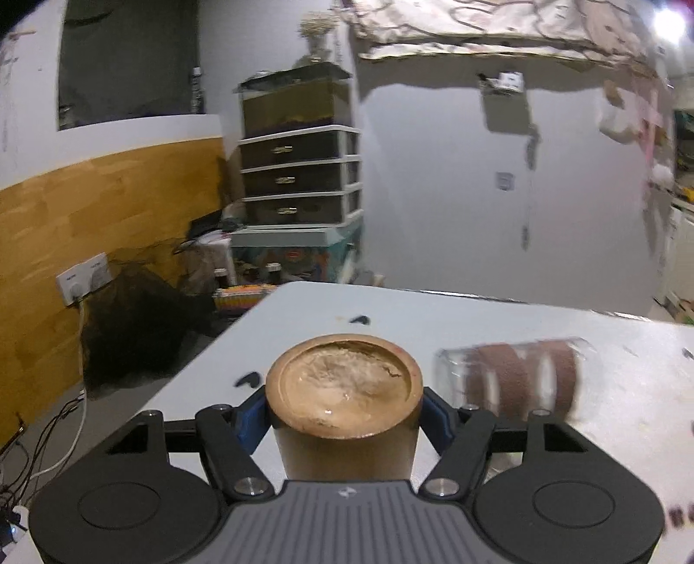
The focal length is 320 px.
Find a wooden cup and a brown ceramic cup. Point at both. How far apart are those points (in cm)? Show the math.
Wooden cup: at (377, 449), depth ~ 11.0 cm
Brown ceramic cup: at (343, 396), depth ~ 12.6 cm
Difference across the image ~ 2.0 cm
Depth difference = 12.6 - 11.0 = 1.6 cm
Straight-line distance = sqrt(difference across the image**2 + depth difference**2) = sqrt(2.0**2 + 1.6**2) = 2.6 cm
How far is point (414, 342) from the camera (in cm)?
37.6
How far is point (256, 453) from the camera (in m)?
0.248
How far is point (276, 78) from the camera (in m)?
0.767
